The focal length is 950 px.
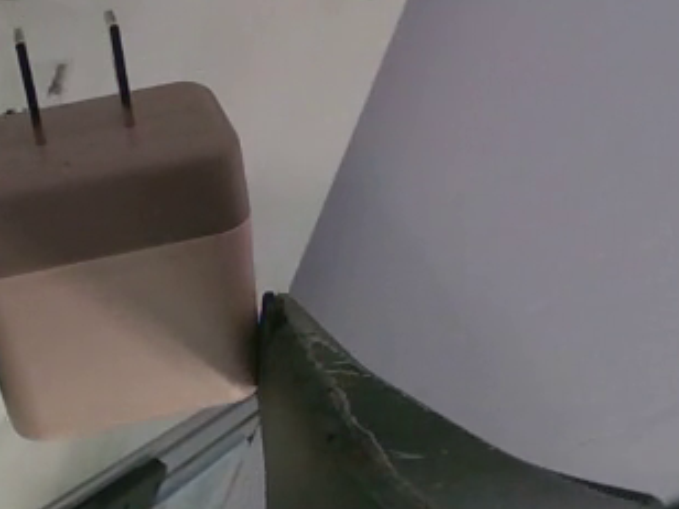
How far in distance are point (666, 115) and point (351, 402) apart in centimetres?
64.1

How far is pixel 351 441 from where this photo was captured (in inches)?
3.50

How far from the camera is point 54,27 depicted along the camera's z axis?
0.257 metres

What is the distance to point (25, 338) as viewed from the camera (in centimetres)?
12.9

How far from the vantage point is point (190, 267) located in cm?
13.0

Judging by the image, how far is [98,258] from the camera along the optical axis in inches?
4.94

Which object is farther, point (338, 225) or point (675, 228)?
point (338, 225)

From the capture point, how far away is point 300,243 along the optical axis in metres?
0.722

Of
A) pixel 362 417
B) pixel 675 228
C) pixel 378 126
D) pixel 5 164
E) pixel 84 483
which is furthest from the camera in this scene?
pixel 378 126

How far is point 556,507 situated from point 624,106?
0.664m

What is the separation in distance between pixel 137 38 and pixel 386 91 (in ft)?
1.315

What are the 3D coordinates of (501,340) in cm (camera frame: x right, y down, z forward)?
(11.5, 6.3, 75.2)

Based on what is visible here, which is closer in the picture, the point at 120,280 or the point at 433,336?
the point at 120,280

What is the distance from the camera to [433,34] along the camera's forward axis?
727mm

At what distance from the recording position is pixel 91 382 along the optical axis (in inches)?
5.33

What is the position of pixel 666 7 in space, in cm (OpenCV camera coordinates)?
(21.4, -16.7, 68.3)

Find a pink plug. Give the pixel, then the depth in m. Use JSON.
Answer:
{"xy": [104, 258], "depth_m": 0.126}

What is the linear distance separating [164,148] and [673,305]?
2.099ft
